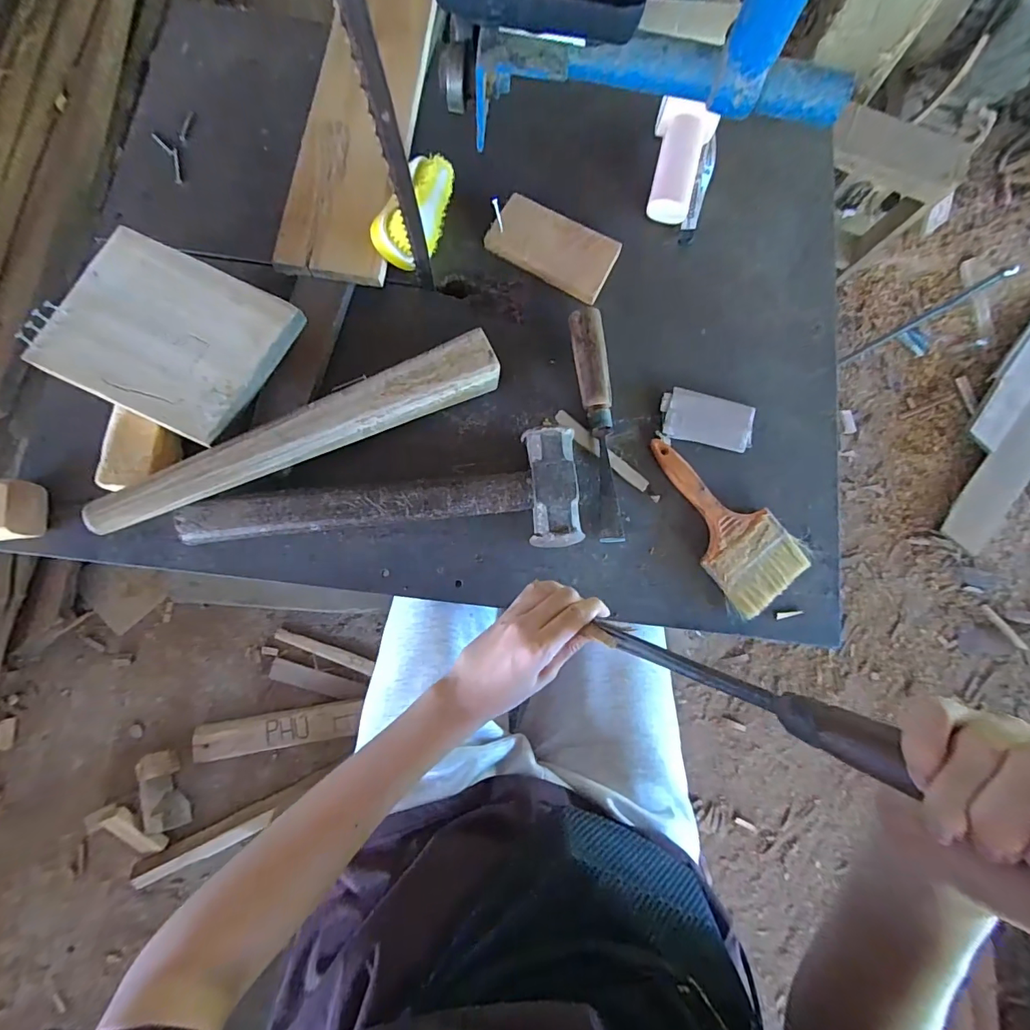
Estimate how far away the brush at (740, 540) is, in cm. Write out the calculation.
Edge pixels: (650, 442), (792, 583)
Real size across the view ≈ 19.9 cm
Apparent size = √((792 - 650)² + (583 - 442)²) = 200 px
Focal length ≈ 470 px
Distance from the camera = focal length × real size / apparent size = 470 × 19.9 / 200 = 46.8 cm
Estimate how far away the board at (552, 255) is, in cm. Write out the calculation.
Edge pixels: (491, 224), (606, 281)
Real size across the view ≈ 13.6 cm
Apparent size = √((606 - 491)² + (281 - 224)²) = 128 px
Distance from the camera = focal length × real size / apparent size = 470 × 13.6 / 128 = 49.9 cm
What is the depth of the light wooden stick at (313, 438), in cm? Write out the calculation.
Edge pixels: (91, 533), (495, 352)
Real size across the view ≈ 39.4 cm
Apparent size = √((495 - 91)² + (533 - 352)²) = 443 px
Distance from the camera = focal length × real size / apparent size = 470 × 39.4 / 443 = 41.8 cm
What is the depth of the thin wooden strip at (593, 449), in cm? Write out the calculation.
Edge pixels: (555, 414), (650, 493)
Real size across the view ≈ 12.4 cm
Apparent size = √((650 - 555)² + (493 - 414)²) = 124 px
Distance from the camera = focal length × real size / apparent size = 470 × 12.4 / 124 = 47.0 cm
